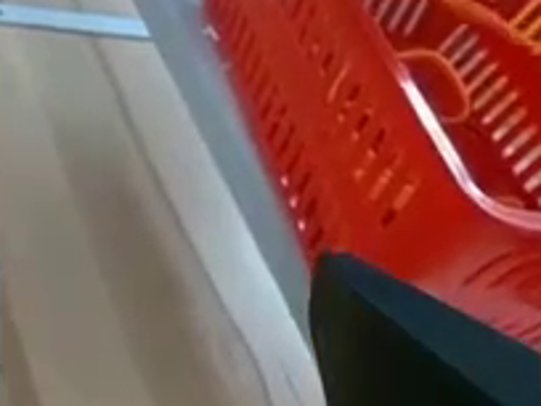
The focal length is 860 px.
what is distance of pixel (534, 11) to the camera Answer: 0.288 m.
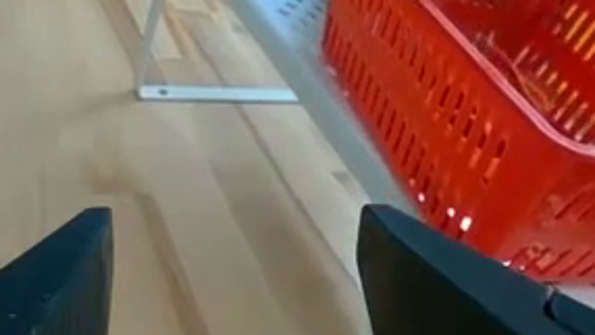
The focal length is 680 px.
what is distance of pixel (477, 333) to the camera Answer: 0.079 m.
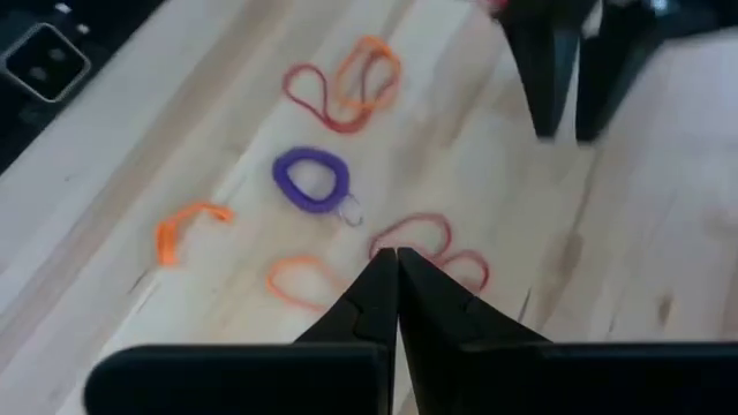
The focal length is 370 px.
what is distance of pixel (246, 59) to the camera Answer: 0.301 m.
